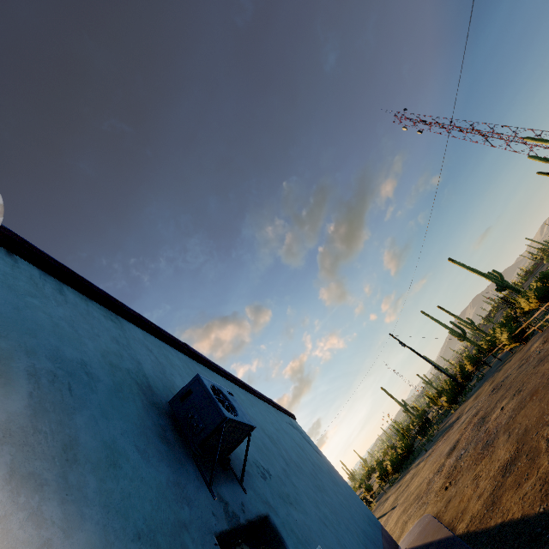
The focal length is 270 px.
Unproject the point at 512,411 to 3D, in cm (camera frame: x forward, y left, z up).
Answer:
(845, -733, -421)

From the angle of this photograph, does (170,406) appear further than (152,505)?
Yes

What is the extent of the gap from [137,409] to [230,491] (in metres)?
1.12

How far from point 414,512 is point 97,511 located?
13.6 metres

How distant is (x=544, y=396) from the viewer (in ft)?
22.9

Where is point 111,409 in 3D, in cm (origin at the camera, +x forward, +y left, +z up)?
(195, 115, -96)

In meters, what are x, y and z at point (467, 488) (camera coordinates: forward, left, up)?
(7.19, -5.05, -5.61)

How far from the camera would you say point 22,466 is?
1164mm

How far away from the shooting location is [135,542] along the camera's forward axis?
1320 mm

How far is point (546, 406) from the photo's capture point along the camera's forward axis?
6.40 metres

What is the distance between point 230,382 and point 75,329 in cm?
429

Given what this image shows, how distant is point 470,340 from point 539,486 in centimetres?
3756

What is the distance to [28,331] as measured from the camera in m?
1.85

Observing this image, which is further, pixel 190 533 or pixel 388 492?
pixel 388 492

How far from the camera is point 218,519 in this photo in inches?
78.4

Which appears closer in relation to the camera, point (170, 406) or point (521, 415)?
point (170, 406)

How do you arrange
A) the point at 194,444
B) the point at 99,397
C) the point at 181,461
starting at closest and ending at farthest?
the point at 99,397 → the point at 181,461 → the point at 194,444

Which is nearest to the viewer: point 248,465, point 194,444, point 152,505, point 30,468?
point 30,468

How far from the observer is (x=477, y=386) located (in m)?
23.5

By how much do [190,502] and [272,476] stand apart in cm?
218

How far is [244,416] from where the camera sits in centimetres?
296

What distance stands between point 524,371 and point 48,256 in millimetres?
15820

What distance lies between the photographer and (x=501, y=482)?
570cm
